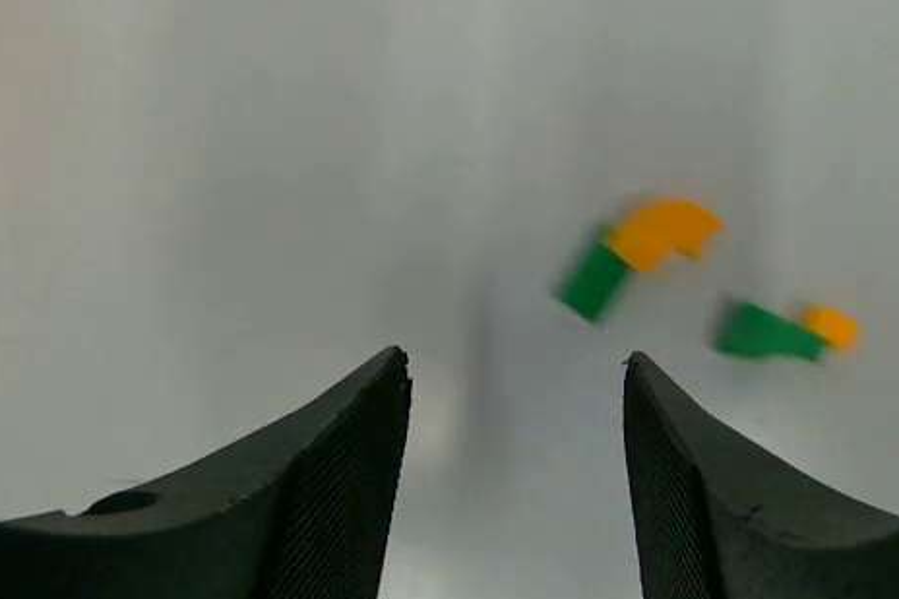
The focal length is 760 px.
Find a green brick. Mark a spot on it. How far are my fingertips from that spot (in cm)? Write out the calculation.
Where the fingertips would meet: at (513, 366), depth ≈ 14.9 cm
Green brick: at (764, 332), depth ≈ 26.8 cm
Ahead = object depth - fingertip depth = 26.8 - 14.9 = 11.9 cm
Right of the fingertips ≈ 8.4 cm
Down from the fingertips ≈ 0.2 cm
Straight-line distance = sqrt(ahead^2 + right^2 + down^2) = sqrt(11.9^2 + 8.4^2 + 0.2^2) = 14.6 cm
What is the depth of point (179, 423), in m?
0.28
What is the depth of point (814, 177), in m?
0.29
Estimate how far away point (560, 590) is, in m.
0.27
